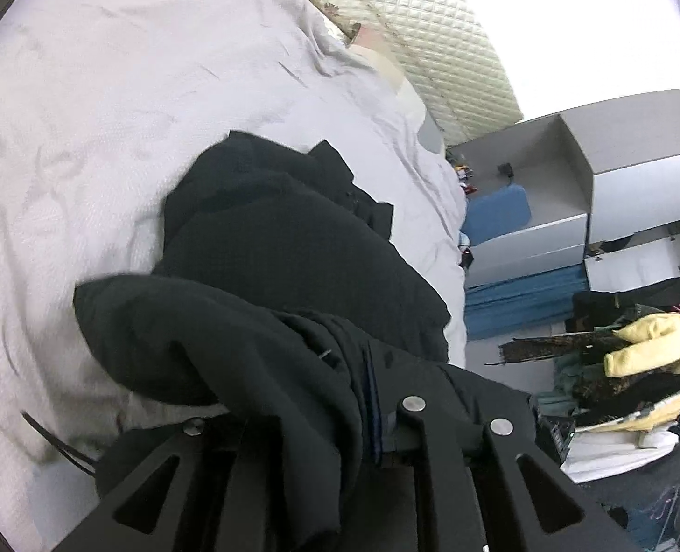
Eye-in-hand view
Between the point at (481, 286) and the point at (567, 335), what's closest to the camera?
The point at (567, 335)

Is the point at (446, 206) further away from the camera than the point at (519, 310)?
No

If you stretched a string from the point at (446, 206) straight to the point at (567, 335), how long would it be (centimetres)?
Approx. 91 cm

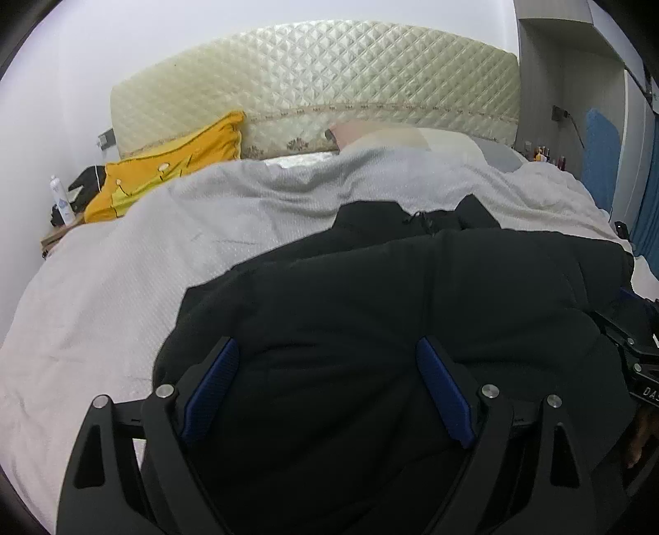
Between the point at (495, 400) and the point at (483, 369), what's closest to the camera?
The point at (495, 400)

Is the point at (480, 328) further away from the camera than the point at (275, 77)?
No

If you stretched a string from the point at (302, 296) straight to the point at (480, 328), how long would it be (centimetres)?
Approx. 9 cm

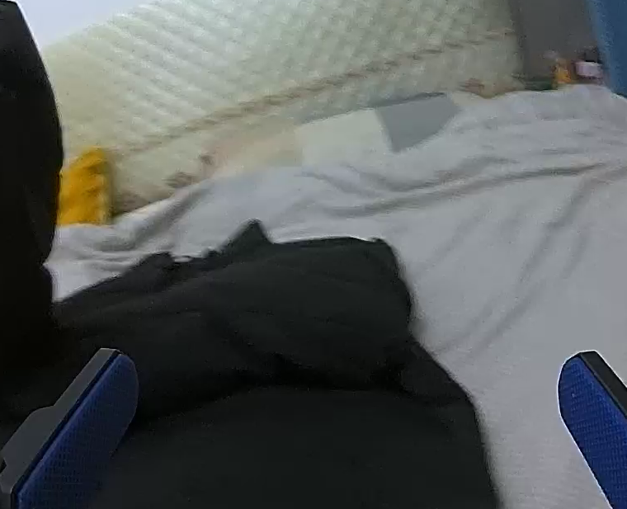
Between the point at (296, 214) and the point at (140, 355), what's closest to the camera?
The point at (140, 355)

Is the point at (259, 190) further away from the camera than the point at (339, 92)?
No

If you stretched a string from the point at (339, 92) straight to the point at (296, 214), how long would it be (centimetres)?
Approx. 55 cm

